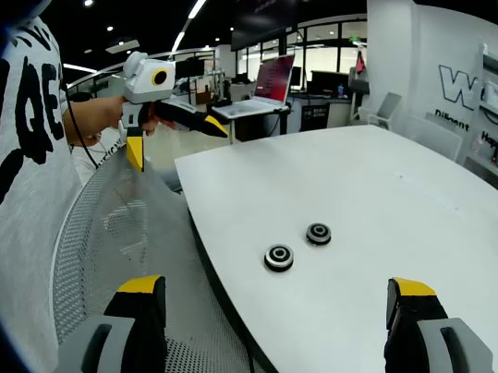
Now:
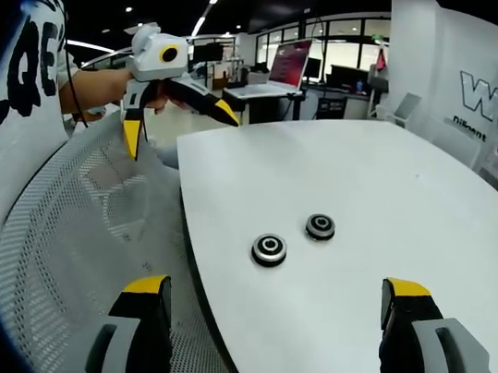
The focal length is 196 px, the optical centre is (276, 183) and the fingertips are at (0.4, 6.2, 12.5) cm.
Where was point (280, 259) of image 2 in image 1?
[289, 264]
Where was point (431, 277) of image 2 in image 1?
[426, 271]
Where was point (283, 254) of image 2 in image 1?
[291, 260]
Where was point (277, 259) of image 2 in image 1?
[286, 265]
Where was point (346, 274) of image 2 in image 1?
[346, 274]
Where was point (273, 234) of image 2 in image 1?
[281, 244]
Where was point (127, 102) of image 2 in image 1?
[127, 122]
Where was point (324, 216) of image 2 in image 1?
[321, 224]
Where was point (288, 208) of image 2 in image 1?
[289, 219]
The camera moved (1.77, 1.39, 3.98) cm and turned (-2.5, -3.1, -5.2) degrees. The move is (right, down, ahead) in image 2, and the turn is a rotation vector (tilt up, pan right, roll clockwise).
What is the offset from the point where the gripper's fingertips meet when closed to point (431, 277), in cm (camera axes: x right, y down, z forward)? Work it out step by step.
In image 1: (426, 271)
Lens distortion: too large to triangulate
Depth by eye ≈ 20.5 cm
Right of the camera ≈ 23.8 cm
Down from the camera ≈ 14.3 cm
From the fingertips = (right, down, depth) - fingertips = (23.8, 14.3, 20.5) - (0.4, 6.2, 12.5) = (23.4, 8.1, 8.0) cm
Is that point where the fingertips would close? no
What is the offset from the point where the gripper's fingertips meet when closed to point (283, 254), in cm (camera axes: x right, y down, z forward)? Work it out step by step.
In image 1: (291, 260)
Lens distortion: small
Without the rotation = (291, 260) rotated by (2.5, 3.1, 5.2) degrees = (295, 252)
Parallax in x = 295 - 283 = 12 px
Pixels from centre = 295 - 276 = 19 px
Depth = (focal length * move right - pixels from centre * move ahead) / parallax = (196 * 1.77 - 19 * 3.98) / 12 = (346.92 - 75.62) / 12 = 271.3 / 12 = 22.6 cm
Right of the camera ≈ 0.9 cm
Down from the camera ≈ 8.5 cm
From the fingertips = (right, down, depth) - fingertips = (0.9, 8.5, 22.6) - (0.4, 6.2, 12.5) = (0.5, 2.3, 10.1) cm
Is that point where the fingertips would close? no
